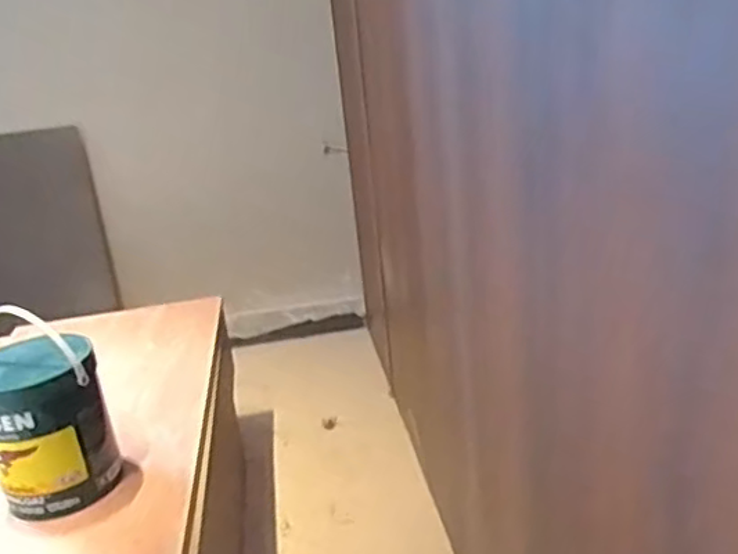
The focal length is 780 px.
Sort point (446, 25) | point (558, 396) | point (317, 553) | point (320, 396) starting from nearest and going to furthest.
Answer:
point (558, 396) → point (446, 25) → point (317, 553) → point (320, 396)

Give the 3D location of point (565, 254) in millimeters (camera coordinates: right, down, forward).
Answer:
(160, -19, 632)

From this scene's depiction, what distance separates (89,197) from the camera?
6.728 ft

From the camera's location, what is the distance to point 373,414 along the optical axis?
70.51 inches

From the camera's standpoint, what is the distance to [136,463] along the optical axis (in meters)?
1.189

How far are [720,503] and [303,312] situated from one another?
2.002 meters

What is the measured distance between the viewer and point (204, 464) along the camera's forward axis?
1171 millimetres

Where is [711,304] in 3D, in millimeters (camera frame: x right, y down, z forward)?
(186, 15, 423)

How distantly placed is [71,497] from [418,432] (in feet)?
2.530

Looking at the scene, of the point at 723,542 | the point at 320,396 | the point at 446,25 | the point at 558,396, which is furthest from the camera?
the point at 320,396

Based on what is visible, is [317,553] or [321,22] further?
[321,22]

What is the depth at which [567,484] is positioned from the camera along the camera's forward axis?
0.705m

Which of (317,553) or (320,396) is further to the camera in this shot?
(320,396)

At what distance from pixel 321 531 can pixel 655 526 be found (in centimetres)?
104.7

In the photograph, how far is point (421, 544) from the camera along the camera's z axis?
1388mm

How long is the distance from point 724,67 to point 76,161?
6.354 feet

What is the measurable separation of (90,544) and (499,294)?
2.133 feet

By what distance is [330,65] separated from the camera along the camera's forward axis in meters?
2.442

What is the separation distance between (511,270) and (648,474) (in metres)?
0.301

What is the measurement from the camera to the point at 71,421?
3.436 feet

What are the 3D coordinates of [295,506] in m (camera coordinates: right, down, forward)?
(-0.150, 0.469, 1.589)

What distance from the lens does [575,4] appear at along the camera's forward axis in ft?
1.827

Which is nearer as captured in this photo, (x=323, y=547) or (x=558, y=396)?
(x=558, y=396)
